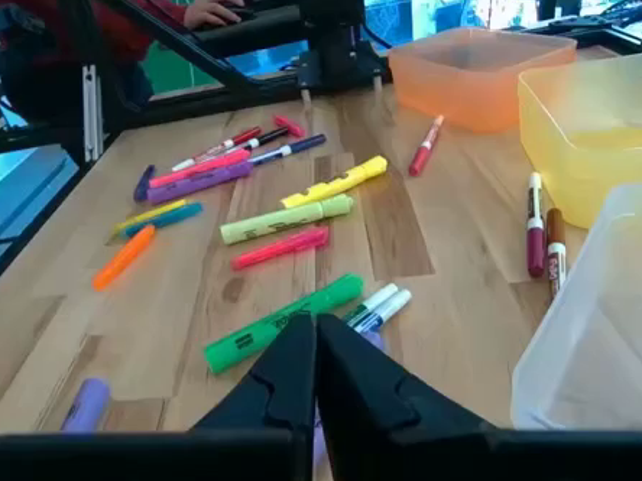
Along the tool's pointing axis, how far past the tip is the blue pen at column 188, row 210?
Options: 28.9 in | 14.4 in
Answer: 14.4 in
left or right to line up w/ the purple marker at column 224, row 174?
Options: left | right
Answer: left
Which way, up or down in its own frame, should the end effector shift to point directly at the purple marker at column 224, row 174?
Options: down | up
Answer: down
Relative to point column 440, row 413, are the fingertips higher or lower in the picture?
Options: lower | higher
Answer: higher
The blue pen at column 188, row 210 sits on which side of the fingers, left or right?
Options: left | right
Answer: left
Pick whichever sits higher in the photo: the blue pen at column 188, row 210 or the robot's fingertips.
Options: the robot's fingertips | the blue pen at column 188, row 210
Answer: the blue pen at column 188, row 210
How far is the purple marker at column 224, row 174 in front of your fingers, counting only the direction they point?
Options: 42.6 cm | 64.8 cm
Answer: 42.6 cm
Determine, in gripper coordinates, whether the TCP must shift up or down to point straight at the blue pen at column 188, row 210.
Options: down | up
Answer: down
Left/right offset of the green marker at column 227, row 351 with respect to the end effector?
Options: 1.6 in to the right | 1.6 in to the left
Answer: 1.6 in to the left
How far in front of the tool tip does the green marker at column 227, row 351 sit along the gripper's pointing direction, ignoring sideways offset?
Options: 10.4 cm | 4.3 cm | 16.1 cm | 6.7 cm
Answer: 16.1 cm
